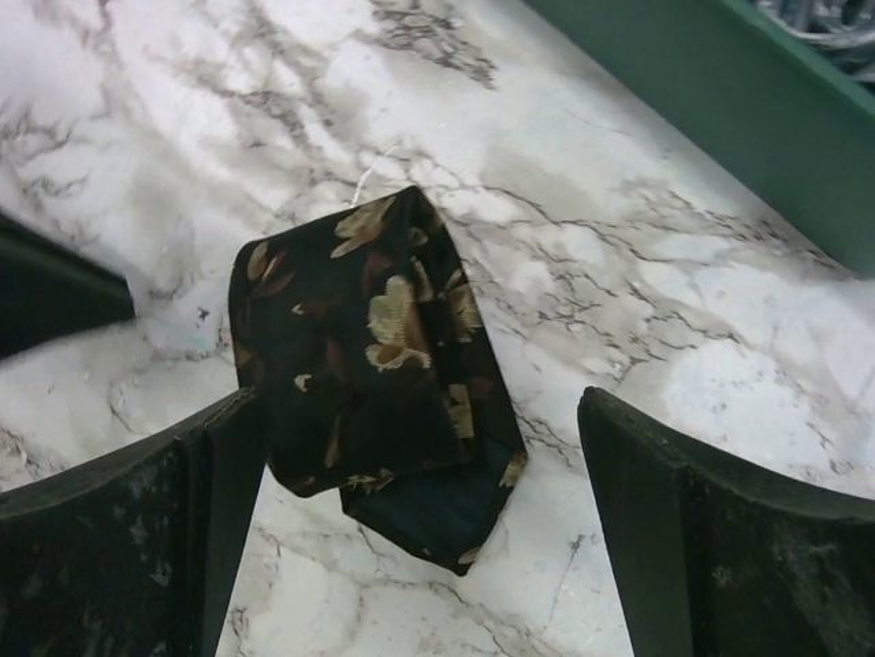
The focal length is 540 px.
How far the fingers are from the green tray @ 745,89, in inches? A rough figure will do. 6 inches
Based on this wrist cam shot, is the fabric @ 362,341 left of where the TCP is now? yes
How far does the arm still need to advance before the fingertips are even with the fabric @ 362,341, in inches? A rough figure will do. 1 inch
